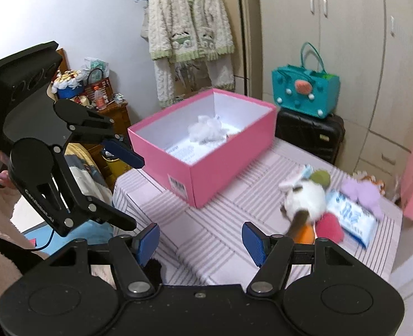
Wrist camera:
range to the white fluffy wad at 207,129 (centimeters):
53.0
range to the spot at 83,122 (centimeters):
20.2
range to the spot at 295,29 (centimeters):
84.7
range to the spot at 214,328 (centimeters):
4.0
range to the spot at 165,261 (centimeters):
32.7
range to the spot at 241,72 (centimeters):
139.8
